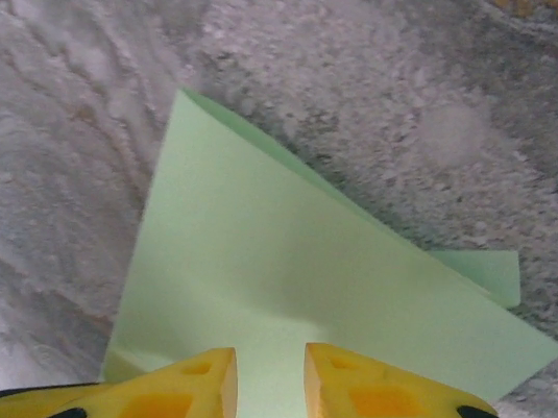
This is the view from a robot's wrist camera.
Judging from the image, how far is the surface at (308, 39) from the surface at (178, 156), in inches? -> 1.9 in
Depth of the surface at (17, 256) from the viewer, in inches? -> 7.5 in
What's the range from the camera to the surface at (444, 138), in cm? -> 8.1 cm
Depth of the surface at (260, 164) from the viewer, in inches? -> 3.9 in
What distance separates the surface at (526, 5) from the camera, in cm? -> 6.9 cm
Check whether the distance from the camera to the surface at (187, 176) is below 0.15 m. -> yes
